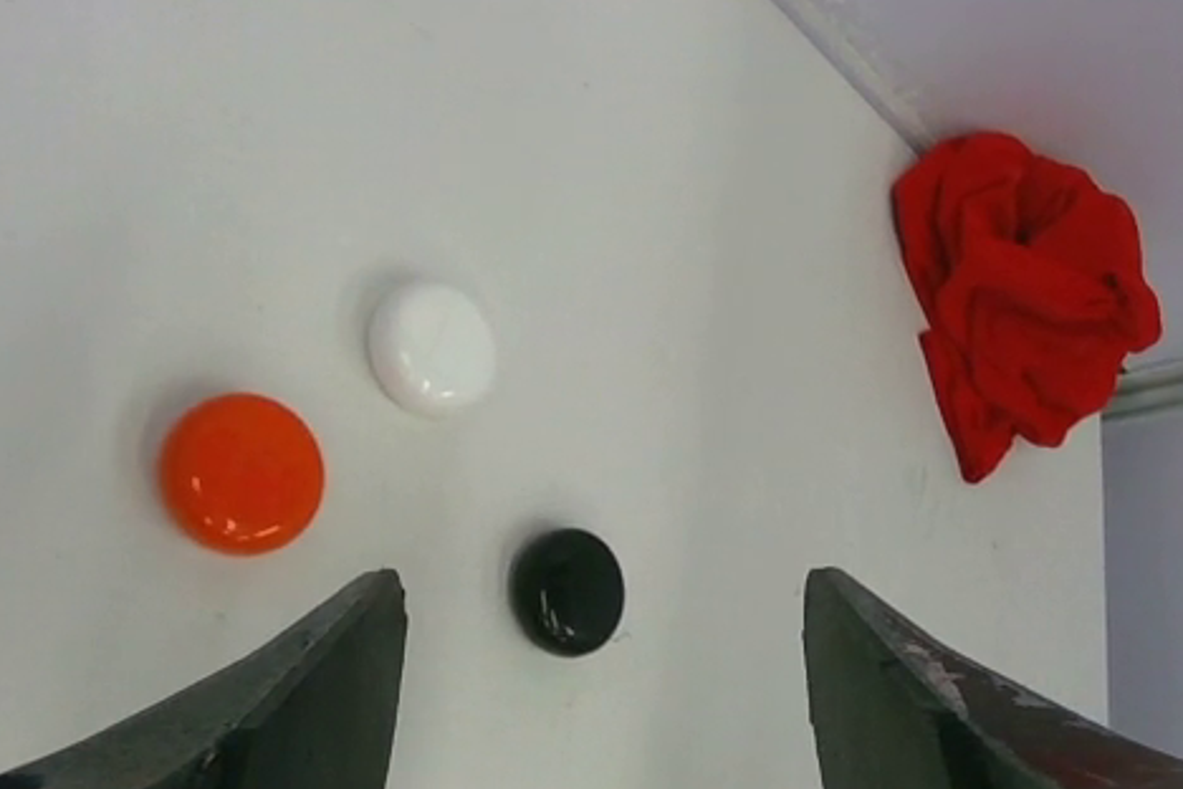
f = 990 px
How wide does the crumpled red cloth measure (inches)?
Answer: 5.2
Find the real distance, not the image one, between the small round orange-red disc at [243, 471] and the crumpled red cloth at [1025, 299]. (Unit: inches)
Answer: 18.5
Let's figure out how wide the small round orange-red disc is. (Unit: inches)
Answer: 1.9
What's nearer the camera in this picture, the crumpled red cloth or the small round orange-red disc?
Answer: small round orange-red disc
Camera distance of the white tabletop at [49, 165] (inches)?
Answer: 11.1
